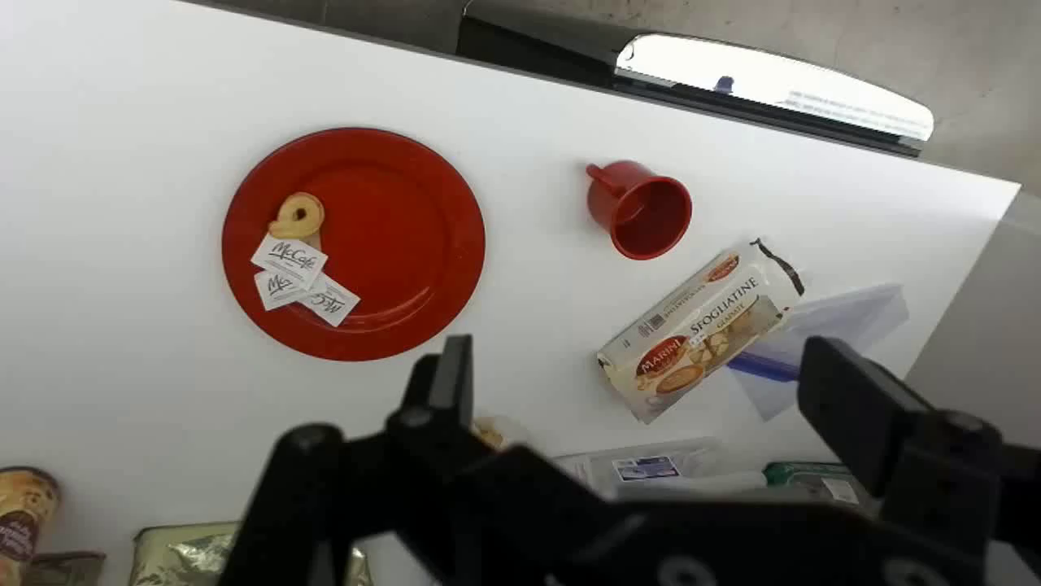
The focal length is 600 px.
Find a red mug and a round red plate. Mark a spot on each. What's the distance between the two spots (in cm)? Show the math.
Red mug: pixel (642, 207), depth ≈ 68.8 cm
Round red plate: pixel (390, 219), depth ≈ 61.2 cm
Gap in the image plane ≈ 27.4 cm
Depth gap = 68.8 − 61.2 = 7.6 cm
Straight-line distance = √(gap in the image plane² + depth gap²) = √(27.4² + 7.6²) = 28.4 cm
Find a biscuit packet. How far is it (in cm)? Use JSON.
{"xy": [699, 330], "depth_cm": 75.0}
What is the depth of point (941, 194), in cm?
80.7
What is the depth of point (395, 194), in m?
0.60
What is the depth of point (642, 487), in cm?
84.7
